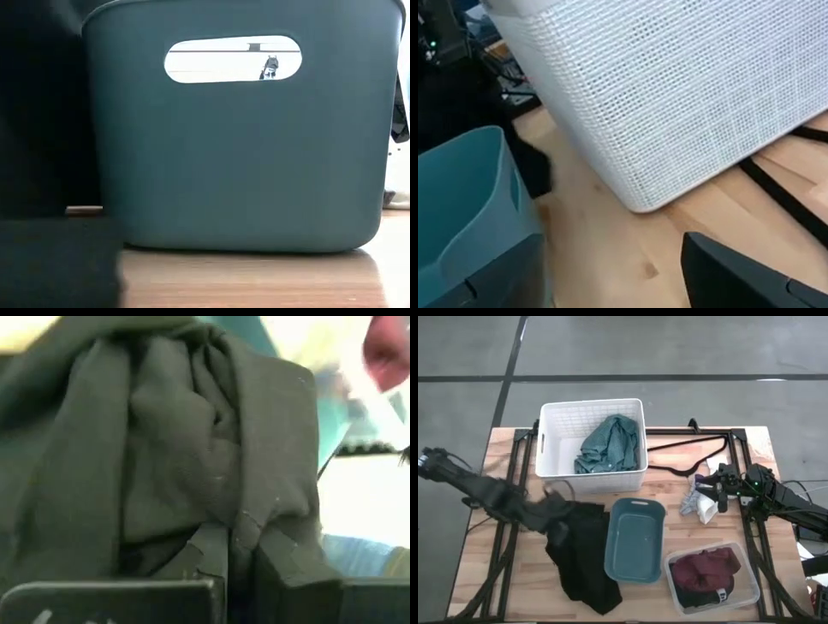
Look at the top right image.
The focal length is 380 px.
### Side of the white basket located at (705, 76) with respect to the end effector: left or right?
My answer: right.

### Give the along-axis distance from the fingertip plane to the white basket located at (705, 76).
Around 211 millimeters forward.

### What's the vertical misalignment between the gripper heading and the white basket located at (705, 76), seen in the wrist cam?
Jog 37 millimeters up.

